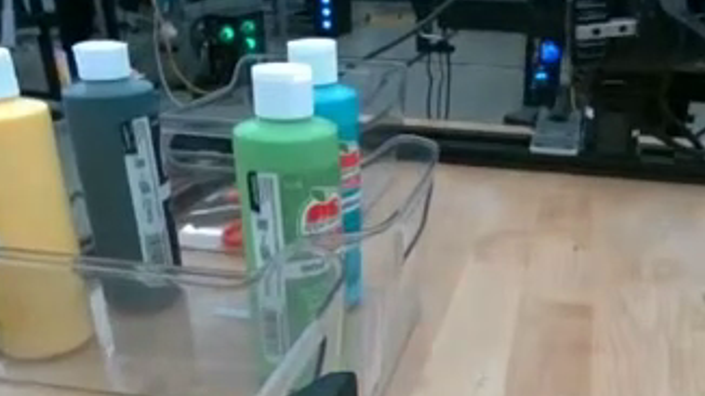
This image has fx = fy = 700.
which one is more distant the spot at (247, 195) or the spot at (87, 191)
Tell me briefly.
The spot at (87, 191) is further away.
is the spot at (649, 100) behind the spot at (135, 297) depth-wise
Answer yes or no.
yes
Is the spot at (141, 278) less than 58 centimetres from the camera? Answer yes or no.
yes
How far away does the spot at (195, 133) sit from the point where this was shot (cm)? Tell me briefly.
It's 75.1 centimetres away.
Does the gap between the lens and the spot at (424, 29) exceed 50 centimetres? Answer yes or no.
yes
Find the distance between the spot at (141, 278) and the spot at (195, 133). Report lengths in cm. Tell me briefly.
Looks like 42.9 centimetres.
